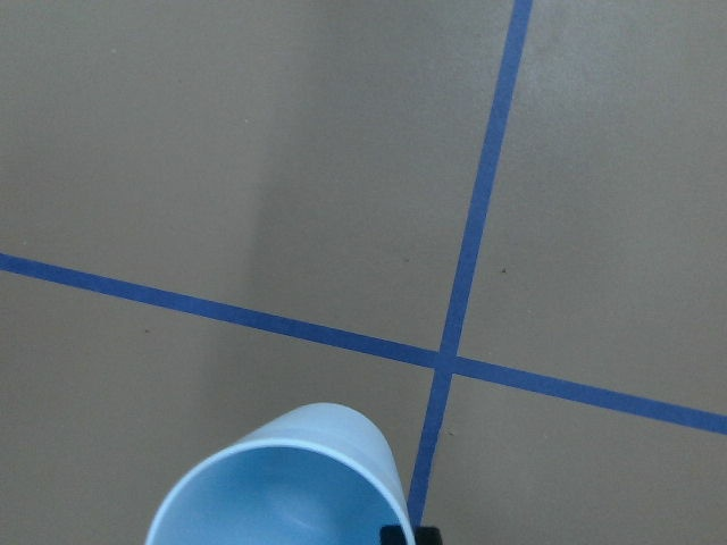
**Question:** The spot at (34,388) and the spot at (227,466): which is further from the camera?
Options: the spot at (34,388) | the spot at (227,466)
**Answer:** the spot at (34,388)

**Question:** Guess how far the spot at (315,527) is from the lens.
Options: 225 mm | 151 mm | 67 mm | 101 mm
**Answer:** 225 mm

**Question:** At what distance from the camera does the spot at (724,357) appear?
Options: 279 mm | 532 mm
**Answer:** 279 mm

**Question:** So how far away from us is the spot at (502,94) in this picture?
Options: 291 mm | 69 mm | 141 mm
**Answer:** 291 mm

**Question:** Along the viewing direction, how far away is the spot at (48,249)?
Options: 317 mm | 482 mm | 734 mm | 1117 mm
**Answer:** 317 mm

